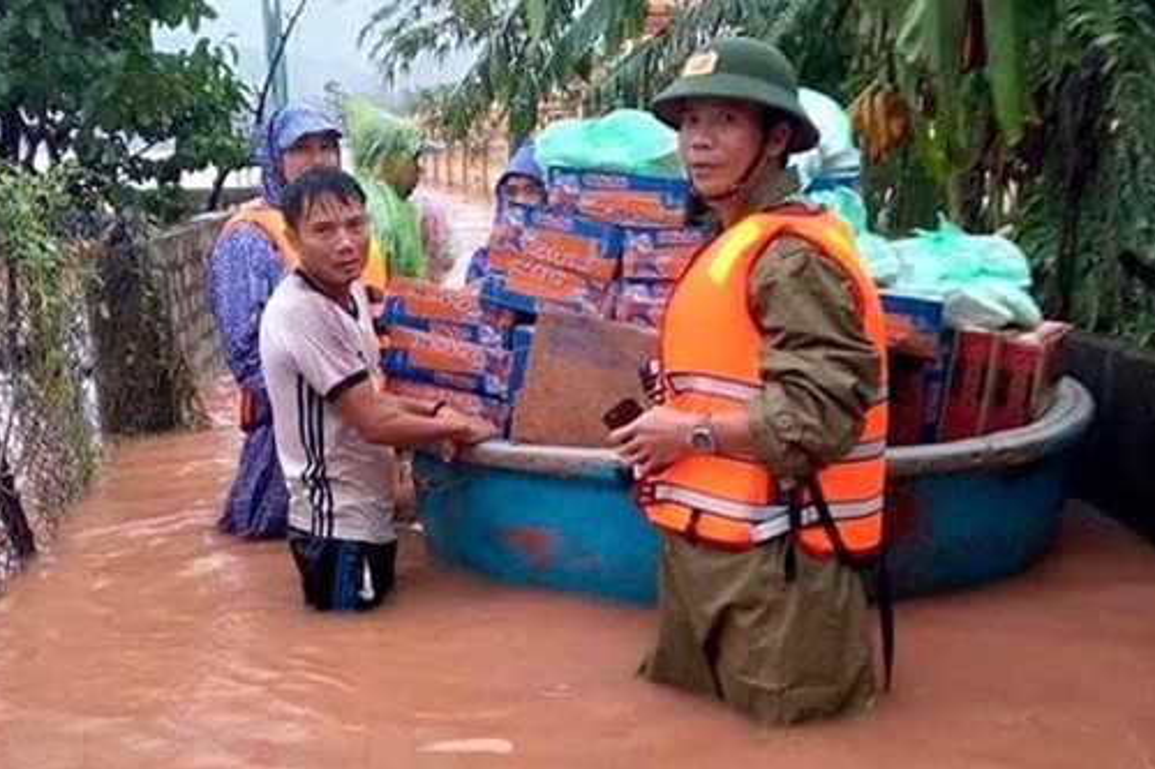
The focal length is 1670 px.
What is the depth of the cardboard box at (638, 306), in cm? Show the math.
Edge pixels: (613, 303), (664, 303)
Physical size ≈ 15.2 cm
Size in pixels = 664 - 613 = 51 px
Distance from the camera = focal length * physical size / size in pixels = 1670 * 15.2 / 51 = 497.7 cm
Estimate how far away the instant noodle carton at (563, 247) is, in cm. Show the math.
Edge pixels: (494, 225), (621, 256)
Physical size ≈ 38.6 cm
Size in pixels = sqrt((621 - 494)^2 + (256 - 225)^2) = 131 px
Distance from the camera = focal length * physical size / size in pixels = 1670 * 38.6 / 131 = 492.1 cm
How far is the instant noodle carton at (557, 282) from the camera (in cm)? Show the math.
Edge pixels: (486, 273), (610, 303)
Physical size ≈ 38.3 cm
Size in pixels = sqrt((610 - 486)^2 + (303 - 273)^2) = 128 px
Distance from the camera = focal length * physical size / size in pixels = 1670 * 38.3 / 128 = 499.7 cm
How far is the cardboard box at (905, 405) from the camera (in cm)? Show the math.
Edge pixels: (908, 355), (906, 445)
Physical size ≈ 27.9 cm
Size in pixels = sqrt((908 - 906)^2 + (445 - 355)^2) = 90 px
Distance from the camera = focal length * physical size / size in pixels = 1670 * 27.9 / 90 = 517.7 cm
